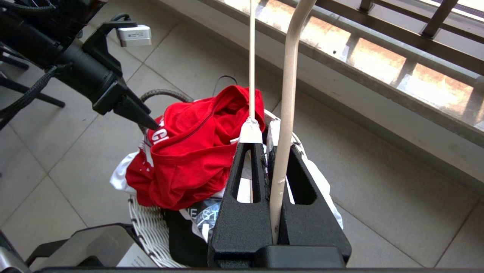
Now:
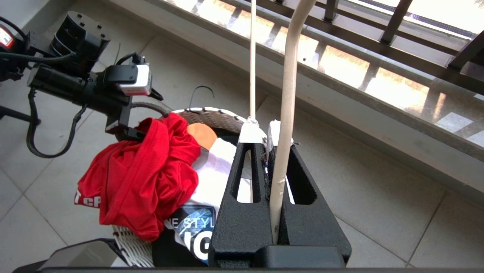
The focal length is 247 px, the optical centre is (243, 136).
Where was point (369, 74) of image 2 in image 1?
[405, 70]
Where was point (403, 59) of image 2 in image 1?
[445, 55]
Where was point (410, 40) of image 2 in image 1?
[456, 34]
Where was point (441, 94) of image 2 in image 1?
out of view
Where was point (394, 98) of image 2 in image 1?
[431, 97]
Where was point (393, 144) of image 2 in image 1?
[424, 146]
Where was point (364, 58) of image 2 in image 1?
[400, 53]
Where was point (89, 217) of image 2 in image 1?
[109, 201]
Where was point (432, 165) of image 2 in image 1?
[466, 172]
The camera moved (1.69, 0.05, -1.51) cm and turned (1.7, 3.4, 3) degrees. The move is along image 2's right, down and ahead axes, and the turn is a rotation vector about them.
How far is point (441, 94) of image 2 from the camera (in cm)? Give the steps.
Same point in image 1: out of view, so can't triangulate
Depth by eye ≈ 48.4 cm
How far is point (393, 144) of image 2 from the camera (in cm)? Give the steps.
Same point in image 1: (424, 146)
Lens distortion: small
Without the rotation = (424, 146) rotated by (-1.7, -3.4, -3) degrees = (403, 144)
Disparity in x = 403 - 393 = 10 px
Pixels from centre = 403 - 243 = 160 px
Depth = (focal length · move right - pixels from centre · move ahead) / disparity = (247 · 1.69 - 160 · (-1.51)) / 10 = (417.43 - (-241.6)) / 10 = 659.03 / 10 = 65.9 cm
